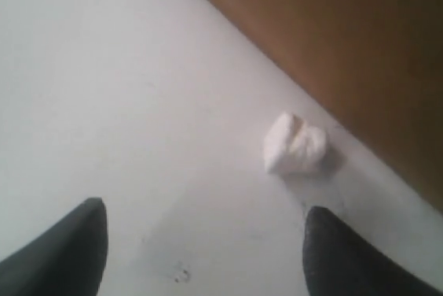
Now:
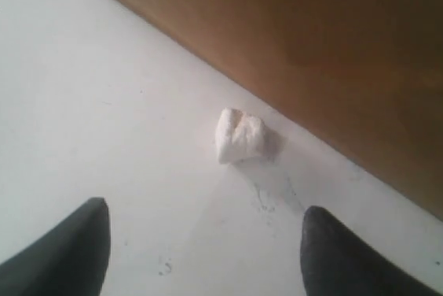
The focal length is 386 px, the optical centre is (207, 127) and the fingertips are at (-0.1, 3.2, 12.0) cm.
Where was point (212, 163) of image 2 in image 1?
[256, 171]
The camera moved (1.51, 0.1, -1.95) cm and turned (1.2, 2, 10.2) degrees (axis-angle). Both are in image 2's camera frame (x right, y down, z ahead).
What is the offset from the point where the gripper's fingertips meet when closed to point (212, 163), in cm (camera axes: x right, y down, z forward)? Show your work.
Same point in image 1: (256, 171)
Lens distortion: small
Corrected for the turn = (256, 171) rotated by (-1.2, -2, -10.2) degrees = (250, 171)
Parallax in x = 250 - 212 = 38 px
Pixels from centre = 250 - 207 = 43 px
Depth = (focal length × move right - pixels from centre × move ahead) / parallax = (386 × 1.51 - 43 × (-1.95)) / 38 = (582.86 - (-83.85)) / 38 = 666.71 / 38 = 17.5 cm
Right of the camera = (x - centre x) × depth / focal length = (212 - 207) × 17.5 / 386 = 0.2 cm
Down from the camera = (y - centre y) × depth / focal length = (163 - 127) × 17.5 / 386 = 1.6 cm
Offset = (right, down, depth) - fingertips = (0.2, 1.6, 17.5) - (-0.1, 3.2, 12.0) = (0.3, -1.6, 5.5) cm
Between the fingers? no
